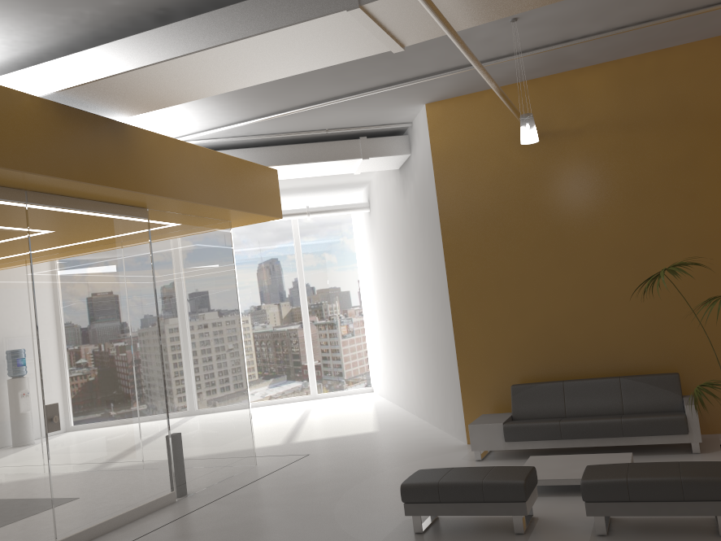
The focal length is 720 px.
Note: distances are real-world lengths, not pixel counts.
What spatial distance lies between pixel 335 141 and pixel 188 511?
18.4 ft

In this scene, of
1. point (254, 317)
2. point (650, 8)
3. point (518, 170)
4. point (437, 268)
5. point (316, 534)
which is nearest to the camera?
point (316, 534)

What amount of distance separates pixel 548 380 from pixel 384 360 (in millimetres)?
6554

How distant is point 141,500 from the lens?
7.43m

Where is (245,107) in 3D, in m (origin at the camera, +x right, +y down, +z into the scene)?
(-1.42, -2.00, 8.86)

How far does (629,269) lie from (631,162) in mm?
1279

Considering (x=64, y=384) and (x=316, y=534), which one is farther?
(x=64, y=384)

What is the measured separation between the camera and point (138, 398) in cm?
759

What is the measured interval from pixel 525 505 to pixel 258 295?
12.3m

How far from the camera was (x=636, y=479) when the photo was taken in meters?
5.13

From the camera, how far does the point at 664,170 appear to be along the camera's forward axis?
335 inches

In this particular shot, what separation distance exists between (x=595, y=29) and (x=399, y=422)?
6.84 metres

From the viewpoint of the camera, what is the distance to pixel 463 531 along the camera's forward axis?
570 centimetres

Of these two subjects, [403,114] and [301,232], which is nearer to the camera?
[403,114]

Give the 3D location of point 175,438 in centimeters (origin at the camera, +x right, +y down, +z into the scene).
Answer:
(-207, 189, 806)

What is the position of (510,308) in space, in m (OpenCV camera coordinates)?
(1.90, 0.48, 9.14)

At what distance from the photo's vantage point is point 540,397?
8564 millimetres

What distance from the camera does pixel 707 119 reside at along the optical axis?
8.34 m

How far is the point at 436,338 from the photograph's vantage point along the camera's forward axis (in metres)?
10.4

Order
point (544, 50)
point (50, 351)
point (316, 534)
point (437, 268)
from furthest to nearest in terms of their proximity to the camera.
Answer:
point (437, 268)
point (544, 50)
point (50, 351)
point (316, 534)

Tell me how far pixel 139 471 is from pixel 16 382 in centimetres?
182

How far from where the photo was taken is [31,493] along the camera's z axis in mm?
6173

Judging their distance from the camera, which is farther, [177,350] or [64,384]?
[177,350]
